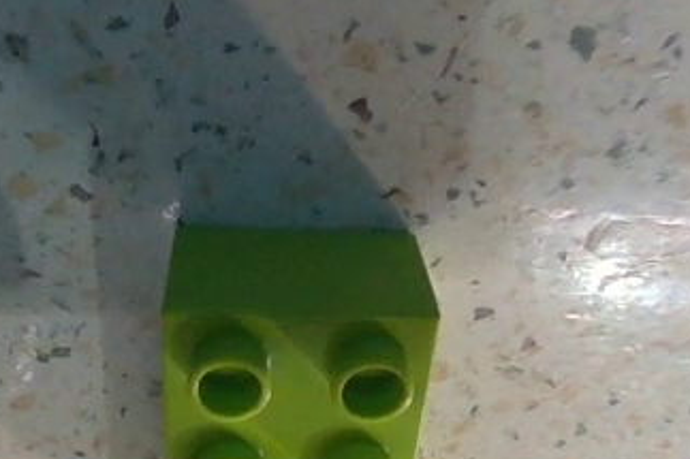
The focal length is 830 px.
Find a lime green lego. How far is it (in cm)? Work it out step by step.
Location: (300, 334)
Opposite edges: (169, 452), (415, 452)
Apparent size = 415 − 169 = 246 px
Real size ≈ 3.0 cm
Depth = focal length × real size / apparent size = 830 × 3.0 / 246 = 10.1 cm
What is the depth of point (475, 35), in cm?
9.8
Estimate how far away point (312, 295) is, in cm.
9.7
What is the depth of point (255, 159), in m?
0.104
